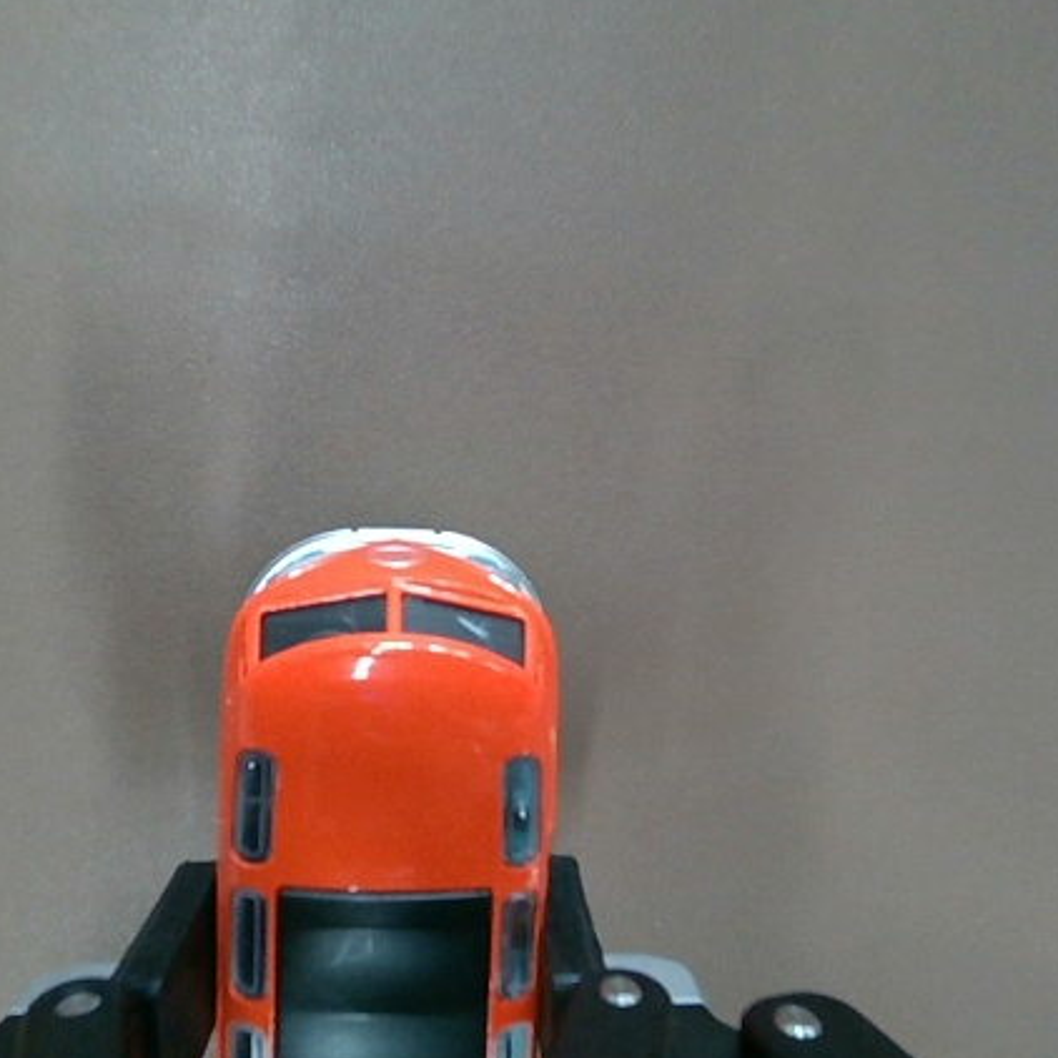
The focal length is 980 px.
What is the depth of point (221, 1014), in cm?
12.6
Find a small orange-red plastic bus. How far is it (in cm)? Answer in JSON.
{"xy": [389, 658], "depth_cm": 12.1}
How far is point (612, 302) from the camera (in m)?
0.169
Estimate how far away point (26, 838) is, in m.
0.166
